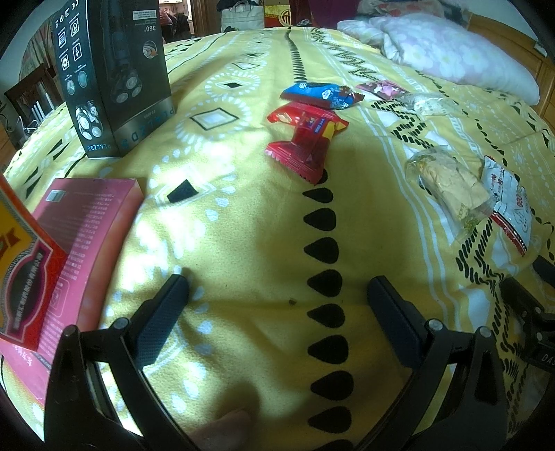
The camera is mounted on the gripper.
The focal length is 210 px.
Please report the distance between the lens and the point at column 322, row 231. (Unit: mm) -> 121 millimetres
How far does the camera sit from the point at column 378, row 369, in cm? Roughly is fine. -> 8 centimetres
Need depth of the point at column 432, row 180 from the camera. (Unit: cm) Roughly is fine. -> 13 centimetres
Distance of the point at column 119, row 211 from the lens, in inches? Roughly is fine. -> 5 inches
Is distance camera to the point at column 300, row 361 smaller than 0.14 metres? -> yes
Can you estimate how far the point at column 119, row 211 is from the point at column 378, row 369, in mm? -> 179 millimetres
